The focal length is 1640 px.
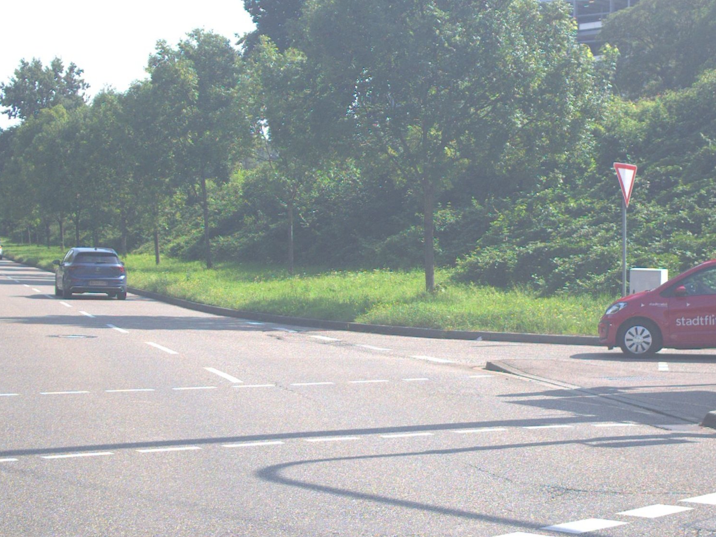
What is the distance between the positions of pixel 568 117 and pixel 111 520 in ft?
87.0

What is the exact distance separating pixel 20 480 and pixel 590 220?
1123 inches

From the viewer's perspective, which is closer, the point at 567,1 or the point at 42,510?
the point at 42,510

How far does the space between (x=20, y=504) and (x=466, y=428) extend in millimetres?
5268

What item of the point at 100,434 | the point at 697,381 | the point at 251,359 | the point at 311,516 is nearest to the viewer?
the point at 311,516

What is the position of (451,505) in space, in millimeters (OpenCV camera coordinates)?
(564, 1427, 9913)

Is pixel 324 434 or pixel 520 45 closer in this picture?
pixel 324 434

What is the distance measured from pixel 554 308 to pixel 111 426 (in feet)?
52.0

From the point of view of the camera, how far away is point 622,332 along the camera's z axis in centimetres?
2369

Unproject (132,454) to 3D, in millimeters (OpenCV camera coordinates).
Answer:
(-1675, 1372, 12209)

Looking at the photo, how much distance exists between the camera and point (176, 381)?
59.9ft

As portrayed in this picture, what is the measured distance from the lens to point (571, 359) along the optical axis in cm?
2305

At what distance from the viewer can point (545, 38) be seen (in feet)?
115

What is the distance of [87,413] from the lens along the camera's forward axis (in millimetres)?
14934

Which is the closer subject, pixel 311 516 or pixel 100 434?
pixel 311 516

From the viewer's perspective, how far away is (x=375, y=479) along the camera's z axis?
10920 mm

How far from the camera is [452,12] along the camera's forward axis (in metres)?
33.1

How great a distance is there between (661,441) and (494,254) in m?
25.8

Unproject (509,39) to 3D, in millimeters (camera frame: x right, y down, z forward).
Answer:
(3095, -4639, 33439)

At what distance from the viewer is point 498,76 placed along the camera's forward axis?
33217 mm

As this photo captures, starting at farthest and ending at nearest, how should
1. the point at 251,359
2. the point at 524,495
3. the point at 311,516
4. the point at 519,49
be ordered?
the point at 519,49 → the point at 251,359 → the point at 524,495 → the point at 311,516

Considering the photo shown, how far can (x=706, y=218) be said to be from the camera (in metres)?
34.6

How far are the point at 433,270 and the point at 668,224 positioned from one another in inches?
437
